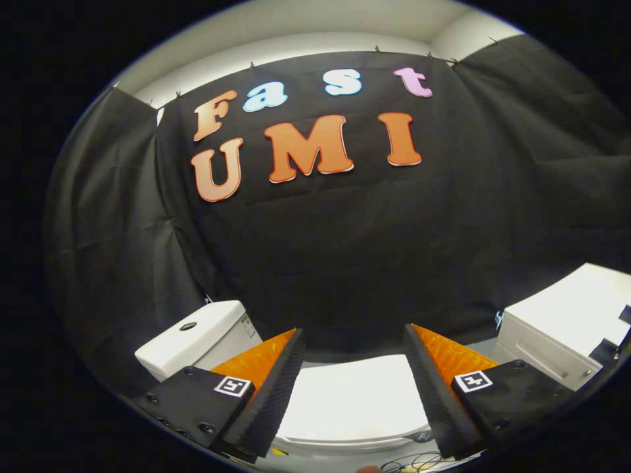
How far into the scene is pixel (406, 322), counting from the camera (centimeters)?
94.2cm
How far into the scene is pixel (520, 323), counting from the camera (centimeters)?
26.9cm
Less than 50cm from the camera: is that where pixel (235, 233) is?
nope
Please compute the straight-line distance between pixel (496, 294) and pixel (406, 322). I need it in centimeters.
51.6cm
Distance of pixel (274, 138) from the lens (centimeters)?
92.9cm
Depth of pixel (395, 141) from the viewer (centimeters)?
87.3cm
